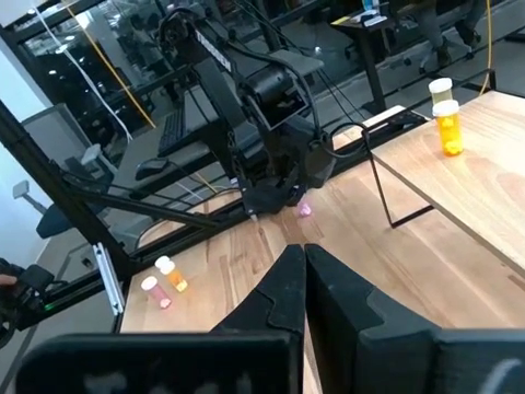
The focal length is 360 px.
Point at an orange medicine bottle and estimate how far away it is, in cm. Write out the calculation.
Position in the image: (165, 266)
Edges: (159, 258), (185, 288)
Size in pixels = √((185 − 159)² + (288 − 258)²) = 40 px
Real size ≈ 7.5 cm
Depth = focal length × real size / size in pixels = 360 × 7.5 / 40 = 67.5 cm
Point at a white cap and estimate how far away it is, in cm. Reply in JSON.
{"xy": [445, 108], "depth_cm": 40.6}
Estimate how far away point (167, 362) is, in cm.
3.5
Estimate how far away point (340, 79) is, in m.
3.735
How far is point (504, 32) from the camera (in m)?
3.106
